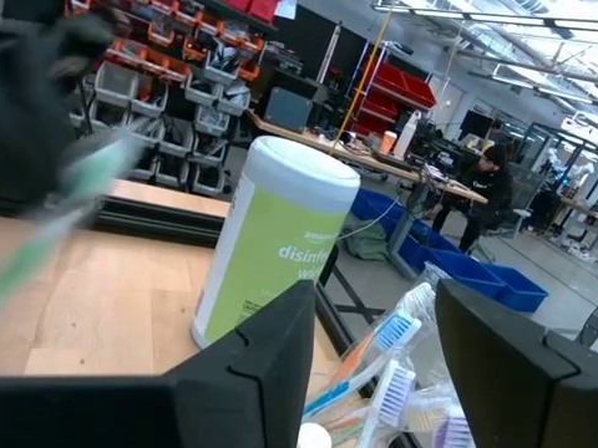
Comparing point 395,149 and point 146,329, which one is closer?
point 146,329

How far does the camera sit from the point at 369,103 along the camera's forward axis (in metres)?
4.543

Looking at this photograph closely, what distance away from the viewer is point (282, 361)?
0.229 ft

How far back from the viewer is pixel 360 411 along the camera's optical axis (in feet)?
0.791

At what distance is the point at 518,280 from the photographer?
320.8 cm

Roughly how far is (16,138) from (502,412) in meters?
0.214

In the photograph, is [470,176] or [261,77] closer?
[261,77]

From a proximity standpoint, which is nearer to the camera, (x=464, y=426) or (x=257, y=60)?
(x=464, y=426)

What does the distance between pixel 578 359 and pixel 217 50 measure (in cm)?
210.3

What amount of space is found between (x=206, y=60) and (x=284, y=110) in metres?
0.441

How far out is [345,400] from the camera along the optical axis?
25.2cm

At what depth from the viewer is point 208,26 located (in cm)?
188.6

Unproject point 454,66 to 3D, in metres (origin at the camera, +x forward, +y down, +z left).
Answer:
(5.064, -2.056, -2.025)

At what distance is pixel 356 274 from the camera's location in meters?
2.759

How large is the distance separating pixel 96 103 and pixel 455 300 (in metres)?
2.110

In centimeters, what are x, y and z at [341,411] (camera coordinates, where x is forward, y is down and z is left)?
(25.2, 11.9, -2.8)

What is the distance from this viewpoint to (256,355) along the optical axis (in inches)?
2.56

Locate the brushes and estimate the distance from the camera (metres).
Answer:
(395, 330), 0.231 metres
